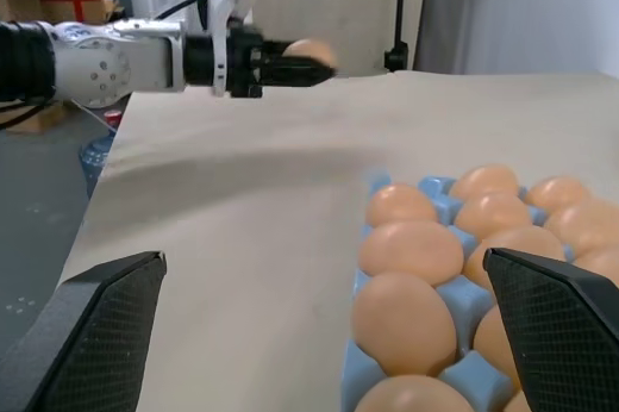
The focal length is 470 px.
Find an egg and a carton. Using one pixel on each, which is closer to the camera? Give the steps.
Egg: pixel (308, 51), depth ≈ 41.1 cm
Carton: pixel (468, 375), depth ≈ 17.1 cm
Comparison: 17.1 < 41.1
Closer: carton
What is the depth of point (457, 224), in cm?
27.0
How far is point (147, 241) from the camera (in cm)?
31.2
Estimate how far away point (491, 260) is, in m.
0.102
